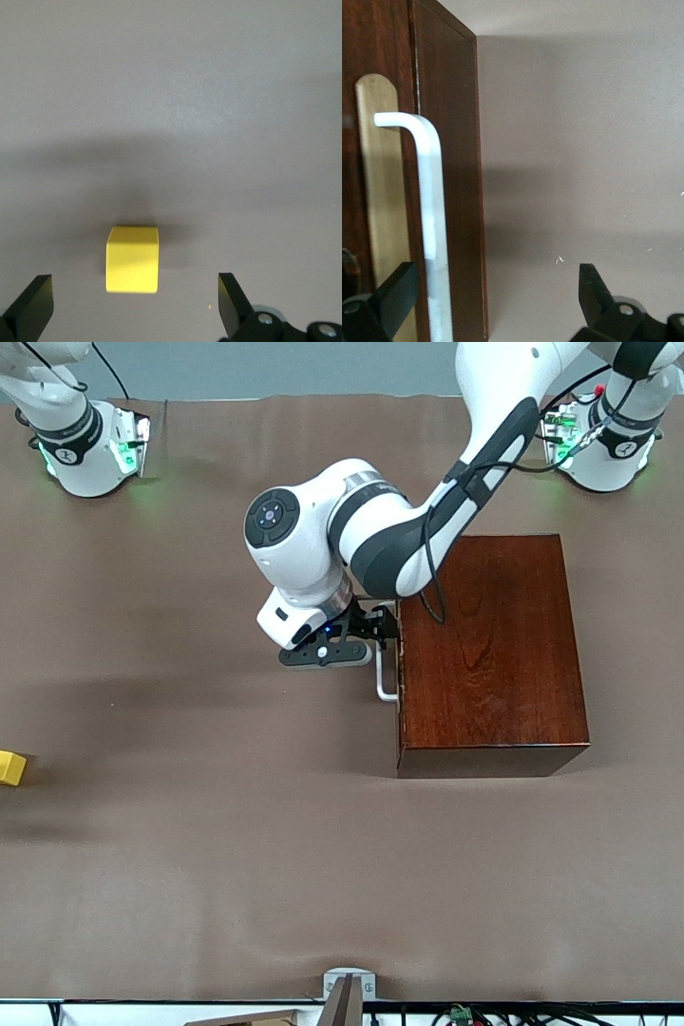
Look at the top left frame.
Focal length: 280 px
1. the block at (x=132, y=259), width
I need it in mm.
49 millimeters
